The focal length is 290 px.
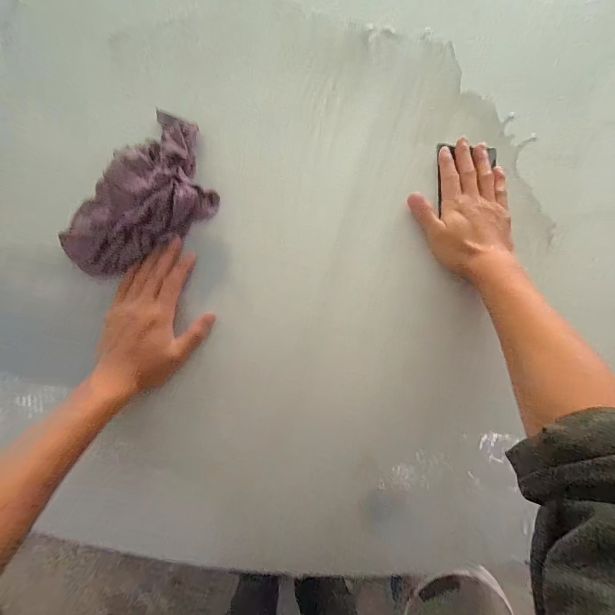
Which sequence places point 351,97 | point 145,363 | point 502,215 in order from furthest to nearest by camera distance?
point 351,97 > point 502,215 > point 145,363

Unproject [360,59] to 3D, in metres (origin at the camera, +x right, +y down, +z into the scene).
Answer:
(0.071, -0.333, 0.386)

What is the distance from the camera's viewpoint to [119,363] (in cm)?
30.3

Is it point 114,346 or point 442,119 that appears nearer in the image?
point 114,346

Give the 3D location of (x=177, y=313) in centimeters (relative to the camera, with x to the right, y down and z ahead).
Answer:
(-14.8, 0.7, 32.7)

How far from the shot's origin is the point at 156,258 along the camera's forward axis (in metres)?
0.333

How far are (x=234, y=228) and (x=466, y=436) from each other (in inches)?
16.22

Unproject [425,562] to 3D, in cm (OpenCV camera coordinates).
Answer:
(15.6, 33.8, 38.1)

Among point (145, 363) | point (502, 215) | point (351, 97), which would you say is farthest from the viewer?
point (351, 97)

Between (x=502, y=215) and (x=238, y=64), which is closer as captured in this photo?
(x=502, y=215)

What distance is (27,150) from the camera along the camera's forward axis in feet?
1.695

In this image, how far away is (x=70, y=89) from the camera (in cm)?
59.2

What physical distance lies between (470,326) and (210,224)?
1.136ft

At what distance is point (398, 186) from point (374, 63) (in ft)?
0.564

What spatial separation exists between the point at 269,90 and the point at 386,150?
176 millimetres

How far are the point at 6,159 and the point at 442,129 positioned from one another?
0.696 metres

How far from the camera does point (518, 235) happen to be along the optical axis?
37.1 cm

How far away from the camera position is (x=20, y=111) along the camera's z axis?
0.494m

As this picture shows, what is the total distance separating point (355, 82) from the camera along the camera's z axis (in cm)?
38.2

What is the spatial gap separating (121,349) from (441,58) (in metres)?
0.551

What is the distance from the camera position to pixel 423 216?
0.344 m

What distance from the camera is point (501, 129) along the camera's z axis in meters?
0.386

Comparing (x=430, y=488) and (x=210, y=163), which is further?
(x=430, y=488)
